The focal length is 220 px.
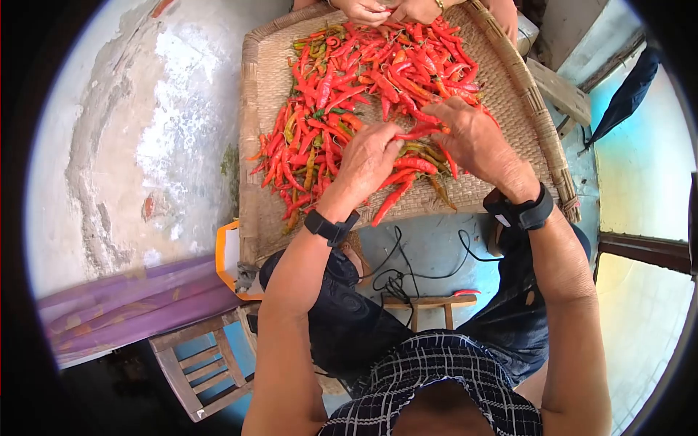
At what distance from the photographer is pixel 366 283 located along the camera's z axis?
0.717 meters

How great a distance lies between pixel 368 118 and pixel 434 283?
0.551 meters

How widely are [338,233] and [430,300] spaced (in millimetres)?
532

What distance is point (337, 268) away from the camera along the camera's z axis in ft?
1.417

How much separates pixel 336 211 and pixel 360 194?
0.037 m

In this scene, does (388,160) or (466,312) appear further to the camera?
(466,312)

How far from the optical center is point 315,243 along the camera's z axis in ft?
0.896

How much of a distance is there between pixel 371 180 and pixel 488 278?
0.608 m

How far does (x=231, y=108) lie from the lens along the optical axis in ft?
2.017

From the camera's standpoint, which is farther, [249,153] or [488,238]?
[488,238]

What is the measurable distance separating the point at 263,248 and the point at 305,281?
19.3cm

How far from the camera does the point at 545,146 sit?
0.282 metres

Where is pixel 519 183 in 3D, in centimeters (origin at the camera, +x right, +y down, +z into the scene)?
(15.7, -4.0, 18.9)

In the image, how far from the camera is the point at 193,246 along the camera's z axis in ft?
1.680

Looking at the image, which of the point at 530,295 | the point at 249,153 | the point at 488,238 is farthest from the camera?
the point at 488,238

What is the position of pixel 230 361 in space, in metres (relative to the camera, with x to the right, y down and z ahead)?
(-0.381, 0.389, 0.449)

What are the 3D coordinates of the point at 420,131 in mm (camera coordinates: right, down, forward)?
(82, -140, 315)

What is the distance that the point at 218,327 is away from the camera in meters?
0.449

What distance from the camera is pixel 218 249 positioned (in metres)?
0.563

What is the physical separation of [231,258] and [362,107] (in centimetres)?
56.9

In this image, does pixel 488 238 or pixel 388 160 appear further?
pixel 488 238

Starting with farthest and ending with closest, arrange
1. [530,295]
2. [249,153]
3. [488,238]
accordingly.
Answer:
1. [488,238]
2. [249,153]
3. [530,295]

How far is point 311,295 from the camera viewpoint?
288mm
